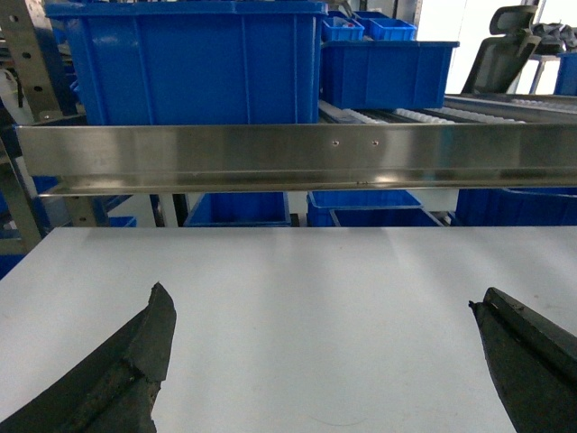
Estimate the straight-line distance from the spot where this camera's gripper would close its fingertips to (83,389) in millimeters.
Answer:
60

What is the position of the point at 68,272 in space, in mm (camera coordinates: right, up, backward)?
(-329, -68, -515)

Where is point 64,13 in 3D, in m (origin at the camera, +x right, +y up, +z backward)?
(-0.288, 0.260, -0.443)

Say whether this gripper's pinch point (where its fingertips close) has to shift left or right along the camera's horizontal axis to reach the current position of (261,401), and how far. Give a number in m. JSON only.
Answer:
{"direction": "left", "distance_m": 0.044}

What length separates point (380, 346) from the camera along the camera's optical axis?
0.407 meters

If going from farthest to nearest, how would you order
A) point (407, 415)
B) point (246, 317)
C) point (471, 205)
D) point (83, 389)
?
point (471, 205), point (246, 317), point (407, 415), point (83, 389)

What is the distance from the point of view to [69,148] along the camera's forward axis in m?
0.504

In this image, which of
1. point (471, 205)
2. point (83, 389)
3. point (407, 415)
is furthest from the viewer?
point (471, 205)

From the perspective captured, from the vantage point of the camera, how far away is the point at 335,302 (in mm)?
469

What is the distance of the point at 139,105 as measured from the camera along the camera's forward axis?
0.497 m

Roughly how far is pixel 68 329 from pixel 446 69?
0.974 meters

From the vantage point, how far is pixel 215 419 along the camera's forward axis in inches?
13.02

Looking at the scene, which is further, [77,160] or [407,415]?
[77,160]

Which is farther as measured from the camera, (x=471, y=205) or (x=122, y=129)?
(x=471, y=205)

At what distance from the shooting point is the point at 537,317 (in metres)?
0.090

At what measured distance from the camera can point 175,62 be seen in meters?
0.475

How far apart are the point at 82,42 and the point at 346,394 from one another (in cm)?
52.4

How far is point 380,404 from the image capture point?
1.136 feet

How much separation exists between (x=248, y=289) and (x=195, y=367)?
0.132 meters

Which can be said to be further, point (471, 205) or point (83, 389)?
point (471, 205)

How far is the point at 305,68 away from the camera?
0.488 m

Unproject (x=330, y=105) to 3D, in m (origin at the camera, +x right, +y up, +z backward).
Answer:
(0.085, 0.329, -0.997)

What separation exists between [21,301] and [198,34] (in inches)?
16.21

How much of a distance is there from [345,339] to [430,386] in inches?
3.90

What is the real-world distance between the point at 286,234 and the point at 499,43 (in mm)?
2101

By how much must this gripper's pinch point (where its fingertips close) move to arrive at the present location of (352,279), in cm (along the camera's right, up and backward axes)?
(6.5, -5.3, -41.0)

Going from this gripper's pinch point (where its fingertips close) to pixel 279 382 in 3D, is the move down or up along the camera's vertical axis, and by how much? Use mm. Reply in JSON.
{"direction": "down", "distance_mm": 136}
